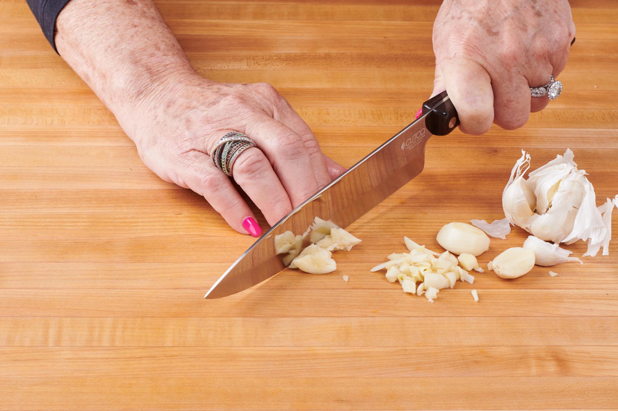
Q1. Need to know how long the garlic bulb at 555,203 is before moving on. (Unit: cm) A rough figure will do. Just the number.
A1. 7

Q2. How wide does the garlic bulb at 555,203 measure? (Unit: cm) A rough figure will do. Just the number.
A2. 5

